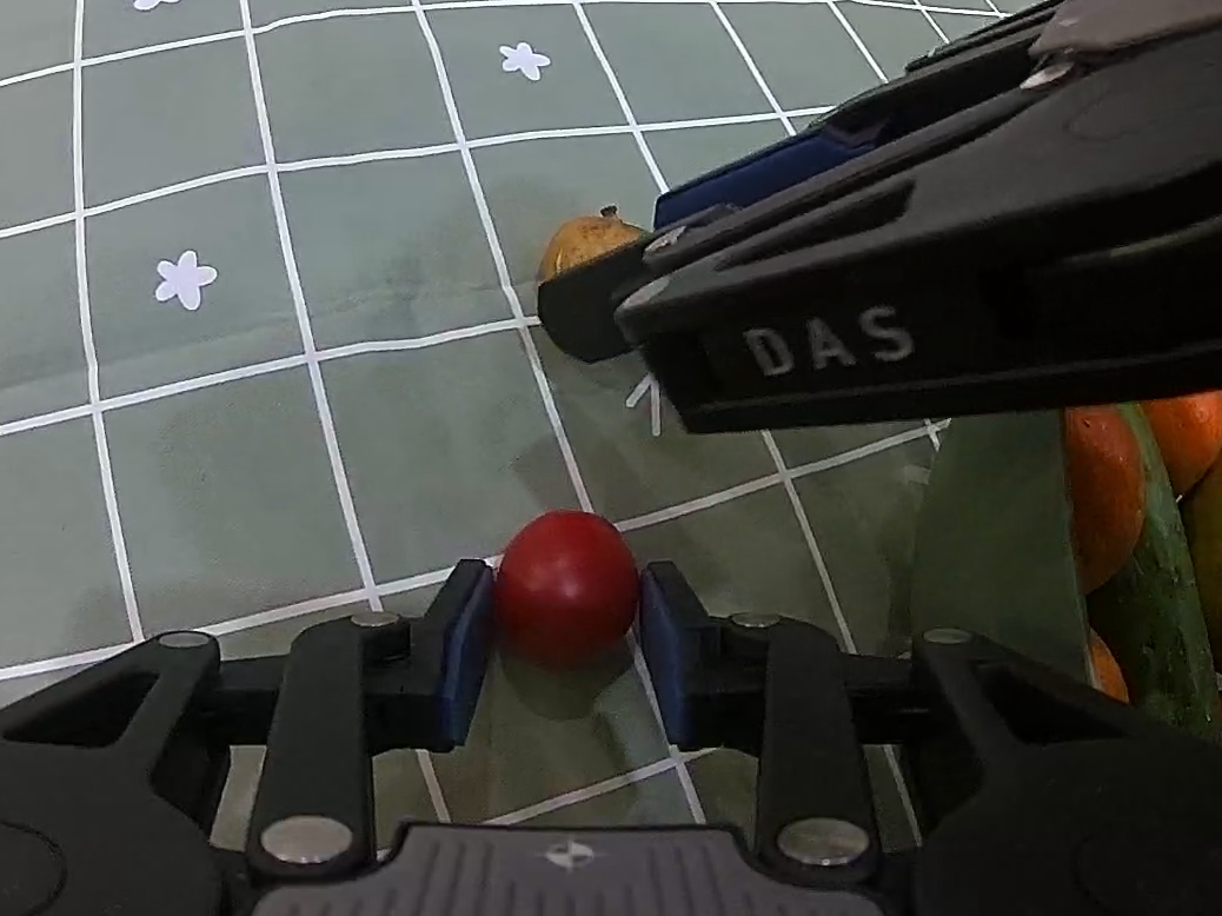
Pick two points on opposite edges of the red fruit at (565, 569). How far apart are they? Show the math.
Real size ≈ 2.8 cm
Edges: (565, 511), (565, 666)
Apparent size = 666 − 511 = 155 px
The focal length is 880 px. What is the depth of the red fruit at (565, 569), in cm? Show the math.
Distance = focal length × real size ÷ apparent size = 880 × 2.8 ÷ 155 = 15.9 cm
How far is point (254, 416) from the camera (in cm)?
16.7
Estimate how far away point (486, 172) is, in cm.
20.5
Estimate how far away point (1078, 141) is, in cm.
6.6
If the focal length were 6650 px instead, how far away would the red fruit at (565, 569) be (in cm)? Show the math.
Distance = focal length × real size ÷ apparent size = 6650 × 2.8 ÷ 155 = 120.1 cm
